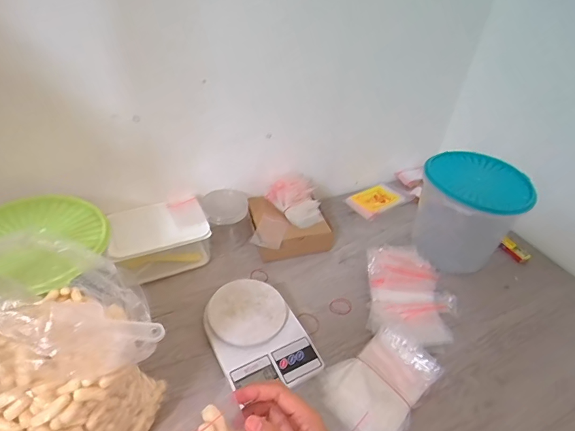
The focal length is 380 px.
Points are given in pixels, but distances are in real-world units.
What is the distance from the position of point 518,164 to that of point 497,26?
1.008ft

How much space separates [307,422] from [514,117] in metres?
0.831

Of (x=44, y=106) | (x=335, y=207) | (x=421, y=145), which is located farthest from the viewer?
(x=421, y=145)

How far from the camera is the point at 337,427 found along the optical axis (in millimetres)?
563

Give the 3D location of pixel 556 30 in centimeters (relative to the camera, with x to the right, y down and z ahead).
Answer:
(39.0, -26.8, 55.6)

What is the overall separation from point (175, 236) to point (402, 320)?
0.442 meters

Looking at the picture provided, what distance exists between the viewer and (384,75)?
1.380 metres

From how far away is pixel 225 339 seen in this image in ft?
2.076

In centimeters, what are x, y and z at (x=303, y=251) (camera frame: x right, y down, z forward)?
(3.3, 7.7, 81.1)

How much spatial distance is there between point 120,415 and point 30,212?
362 millimetres

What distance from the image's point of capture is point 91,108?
629 millimetres

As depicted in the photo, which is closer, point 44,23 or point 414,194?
point 44,23

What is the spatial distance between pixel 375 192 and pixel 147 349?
74.8cm

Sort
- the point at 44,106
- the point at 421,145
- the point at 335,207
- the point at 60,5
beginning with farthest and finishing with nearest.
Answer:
the point at 421,145 > the point at 335,207 > the point at 44,106 > the point at 60,5

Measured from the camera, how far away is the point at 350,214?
3.238 ft

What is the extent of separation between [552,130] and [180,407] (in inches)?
31.17

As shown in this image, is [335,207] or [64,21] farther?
[335,207]

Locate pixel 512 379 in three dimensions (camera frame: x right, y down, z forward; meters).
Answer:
(0.396, 0.289, 0.674)

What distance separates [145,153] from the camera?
0.721 metres

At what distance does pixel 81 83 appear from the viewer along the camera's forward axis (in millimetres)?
610

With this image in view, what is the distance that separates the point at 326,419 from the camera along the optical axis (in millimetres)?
573

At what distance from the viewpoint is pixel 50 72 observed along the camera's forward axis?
1.956 feet
